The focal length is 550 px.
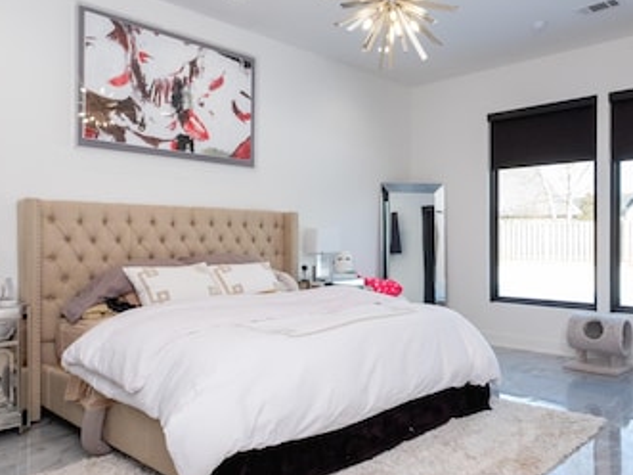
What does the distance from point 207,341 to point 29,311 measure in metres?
1.71

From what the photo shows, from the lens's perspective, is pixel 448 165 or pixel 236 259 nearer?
pixel 236 259

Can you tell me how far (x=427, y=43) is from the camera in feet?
17.3

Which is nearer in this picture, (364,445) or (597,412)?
(364,445)

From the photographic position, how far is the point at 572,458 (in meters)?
2.83

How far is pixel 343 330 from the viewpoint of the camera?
285 centimetres

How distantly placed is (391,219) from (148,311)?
357 centimetres

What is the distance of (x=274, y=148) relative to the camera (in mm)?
5235

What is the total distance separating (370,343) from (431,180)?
13.1 ft

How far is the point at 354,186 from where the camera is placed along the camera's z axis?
5.98 meters

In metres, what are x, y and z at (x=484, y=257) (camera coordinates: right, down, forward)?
(1.90, 0.22, 5.99)

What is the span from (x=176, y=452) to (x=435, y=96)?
17.3 feet

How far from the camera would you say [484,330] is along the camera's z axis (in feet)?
19.7

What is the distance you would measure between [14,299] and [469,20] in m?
3.97

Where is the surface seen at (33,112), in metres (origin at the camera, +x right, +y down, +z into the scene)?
(-1.86, -0.84, 3.89)

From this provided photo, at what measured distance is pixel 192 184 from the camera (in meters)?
4.69

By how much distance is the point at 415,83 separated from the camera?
21.4 feet

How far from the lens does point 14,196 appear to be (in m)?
3.82

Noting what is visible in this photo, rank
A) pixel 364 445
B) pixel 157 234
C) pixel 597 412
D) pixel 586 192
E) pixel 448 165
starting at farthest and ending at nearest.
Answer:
pixel 448 165 → pixel 586 192 → pixel 157 234 → pixel 597 412 → pixel 364 445

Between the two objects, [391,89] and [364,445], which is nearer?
[364,445]

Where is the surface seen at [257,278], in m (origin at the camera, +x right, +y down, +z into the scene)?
(-0.43, 0.31, 4.31)

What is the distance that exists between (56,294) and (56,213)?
533 mm

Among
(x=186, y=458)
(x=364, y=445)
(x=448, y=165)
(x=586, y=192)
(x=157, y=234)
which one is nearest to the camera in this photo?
(x=186, y=458)
